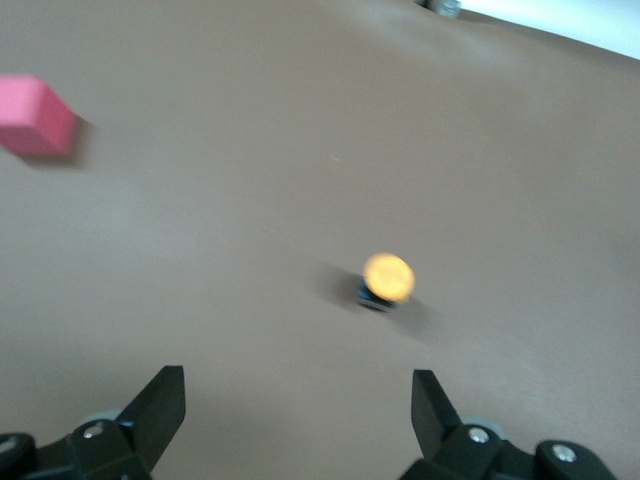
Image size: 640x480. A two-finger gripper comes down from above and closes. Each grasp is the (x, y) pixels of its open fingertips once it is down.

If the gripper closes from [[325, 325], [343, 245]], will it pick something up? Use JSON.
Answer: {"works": false, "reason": "misses"}

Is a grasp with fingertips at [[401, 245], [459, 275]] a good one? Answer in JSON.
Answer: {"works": false, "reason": "misses"}

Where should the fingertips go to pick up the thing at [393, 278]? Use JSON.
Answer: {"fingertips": [[357, 265], [412, 302]]}

